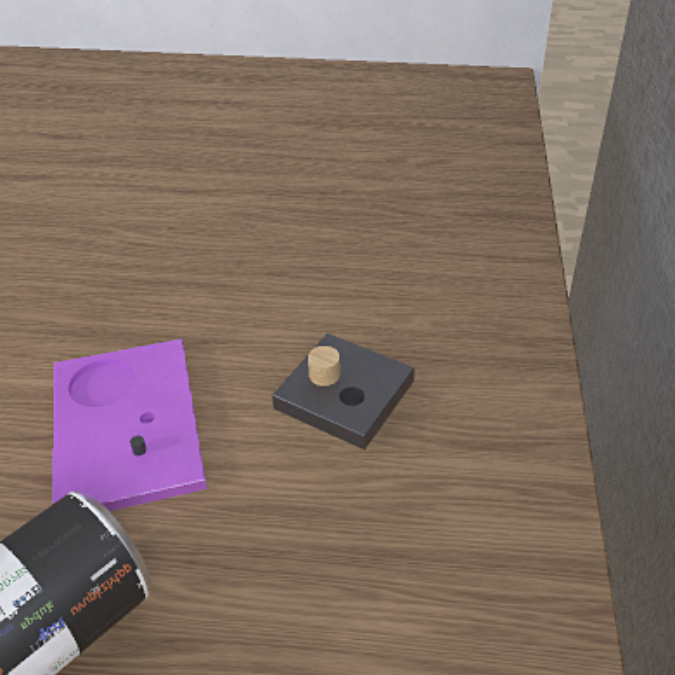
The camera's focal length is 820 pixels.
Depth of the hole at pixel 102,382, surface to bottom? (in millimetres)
about 5 mm
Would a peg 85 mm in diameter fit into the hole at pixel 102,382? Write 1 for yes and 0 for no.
0
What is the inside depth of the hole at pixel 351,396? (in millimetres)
about 9 mm
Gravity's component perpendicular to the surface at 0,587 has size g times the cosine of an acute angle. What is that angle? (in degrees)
about 9°
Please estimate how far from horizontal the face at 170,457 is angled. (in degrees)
about 0°
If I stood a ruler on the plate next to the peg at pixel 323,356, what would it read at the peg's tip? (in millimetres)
about 16 mm
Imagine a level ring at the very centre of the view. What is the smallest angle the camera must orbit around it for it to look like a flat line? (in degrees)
about 44°
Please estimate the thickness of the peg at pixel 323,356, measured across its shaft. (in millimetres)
about 20 mm
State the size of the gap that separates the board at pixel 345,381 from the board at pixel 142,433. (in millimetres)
about 49 mm
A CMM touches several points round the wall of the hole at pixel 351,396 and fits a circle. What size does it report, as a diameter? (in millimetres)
about 16 mm
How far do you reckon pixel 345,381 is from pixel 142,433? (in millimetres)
about 129 mm
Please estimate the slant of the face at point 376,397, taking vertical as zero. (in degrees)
about 90°
